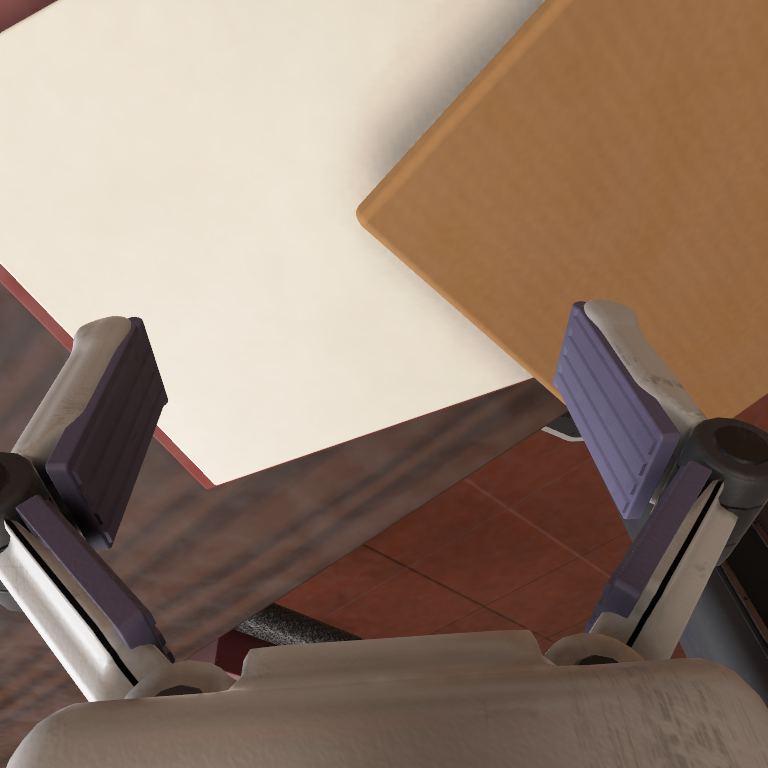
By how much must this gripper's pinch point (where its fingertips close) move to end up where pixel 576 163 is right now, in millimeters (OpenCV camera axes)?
(105, -106, 158)

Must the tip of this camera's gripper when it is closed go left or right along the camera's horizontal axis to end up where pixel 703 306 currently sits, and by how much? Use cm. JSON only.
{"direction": "right", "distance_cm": 21.3}

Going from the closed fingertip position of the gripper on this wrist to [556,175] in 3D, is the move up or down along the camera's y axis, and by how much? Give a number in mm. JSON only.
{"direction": "up", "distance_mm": 100}

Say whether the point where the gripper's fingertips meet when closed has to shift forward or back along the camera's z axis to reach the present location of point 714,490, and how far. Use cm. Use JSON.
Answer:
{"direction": "back", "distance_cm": 4.7}

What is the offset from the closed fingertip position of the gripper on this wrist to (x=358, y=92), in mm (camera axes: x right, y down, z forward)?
(-8, -146, 164)

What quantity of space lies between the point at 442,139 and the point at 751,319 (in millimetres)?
259

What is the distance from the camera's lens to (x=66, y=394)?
10.4 cm

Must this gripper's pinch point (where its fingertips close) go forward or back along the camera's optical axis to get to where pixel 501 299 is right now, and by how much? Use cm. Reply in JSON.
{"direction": "forward", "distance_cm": 19.9}

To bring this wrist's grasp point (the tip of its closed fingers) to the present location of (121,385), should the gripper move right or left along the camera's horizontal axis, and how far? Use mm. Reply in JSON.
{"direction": "left", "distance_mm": 47}

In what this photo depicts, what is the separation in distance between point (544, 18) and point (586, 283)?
14.4 centimetres

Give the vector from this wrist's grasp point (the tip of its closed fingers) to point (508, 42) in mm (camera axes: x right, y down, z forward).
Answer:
(63, -151, 128)

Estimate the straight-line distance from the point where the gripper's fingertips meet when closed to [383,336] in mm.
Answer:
268

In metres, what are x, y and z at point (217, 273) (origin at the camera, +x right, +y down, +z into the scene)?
(-0.106, -0.070, 0.362)

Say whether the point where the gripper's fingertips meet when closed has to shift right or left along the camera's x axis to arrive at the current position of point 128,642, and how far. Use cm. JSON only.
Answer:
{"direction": "left", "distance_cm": 2.8}

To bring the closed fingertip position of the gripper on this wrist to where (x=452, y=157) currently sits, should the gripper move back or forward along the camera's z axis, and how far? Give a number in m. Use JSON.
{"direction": "forward", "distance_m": 0.143}

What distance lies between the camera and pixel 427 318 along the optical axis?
396 millimetres

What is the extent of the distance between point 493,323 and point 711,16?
178mm

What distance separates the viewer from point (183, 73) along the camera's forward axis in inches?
11.35

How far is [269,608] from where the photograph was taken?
1224 millimetres

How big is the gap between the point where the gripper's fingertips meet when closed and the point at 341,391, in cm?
29.9
